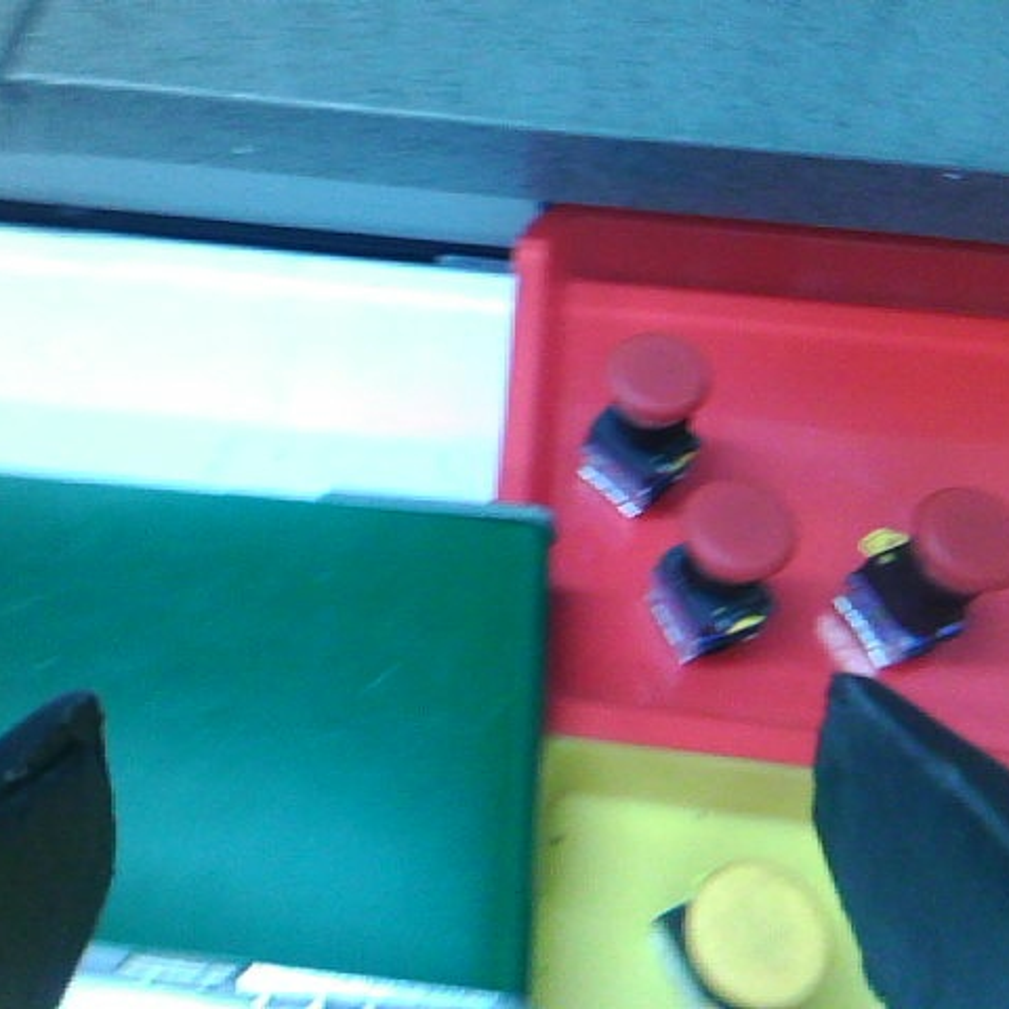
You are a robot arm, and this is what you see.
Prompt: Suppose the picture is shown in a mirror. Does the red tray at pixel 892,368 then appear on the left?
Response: yes

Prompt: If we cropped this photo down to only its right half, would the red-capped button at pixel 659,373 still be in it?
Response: yes

